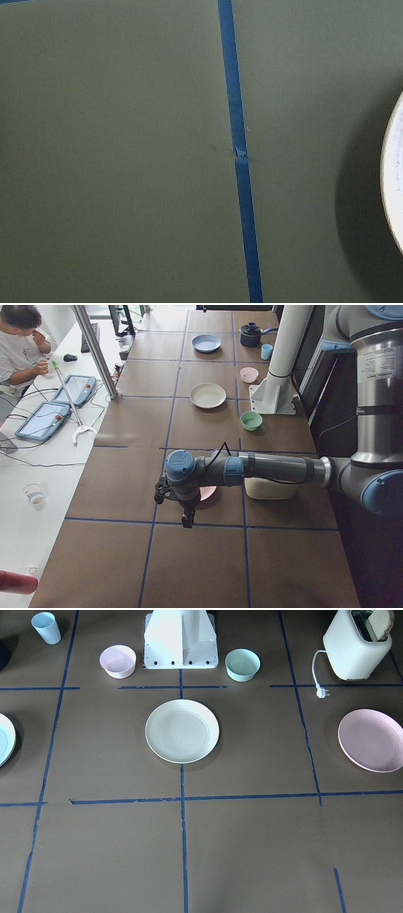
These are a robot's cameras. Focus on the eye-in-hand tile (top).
- Estimate how far from the lens pixel [247, 8] is.
- 0.341 metres
- Tell me how far into the scene pixel [23, 212] sits, measured from the camera.
- 0.356 metres
- Give the depth of pixel [223, 46] relative to the camera.
- 0.343 metres
- Camera distance of pixel [195, 295]?
- 0.362 metres
- Tell me the distance from the camera to pixel [11, 273].
- 0.360 metres
- how far away is pixel [229, 213] from pixel [223, 46]
- 0.126 metres
- I'm wondering how far pixel [247, 8] is from pixel [195, 295].
- 0.221 metres
- Judge whether pixel [229, 213] lies more than 0.6 metres away from the camera. (Y/N)
- N
